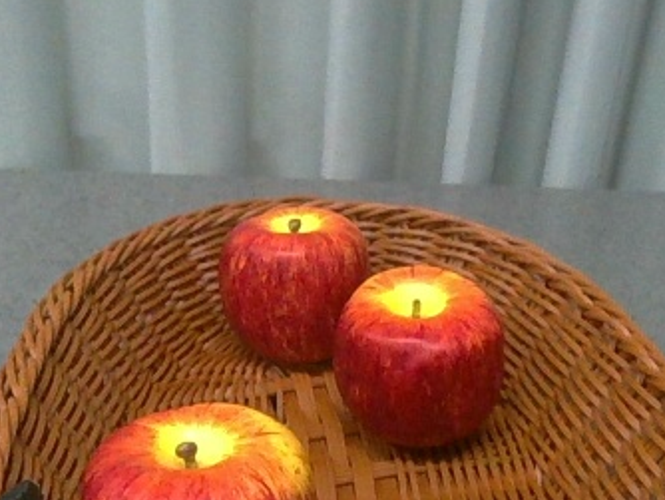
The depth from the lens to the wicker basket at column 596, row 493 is 28.6 cm.
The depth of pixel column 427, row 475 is 31.4 cm.
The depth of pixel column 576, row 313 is 34.2 cm.
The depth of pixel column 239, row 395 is 36.0 cm.
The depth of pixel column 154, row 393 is 35.5 cm.
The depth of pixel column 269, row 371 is 37.4 cm.
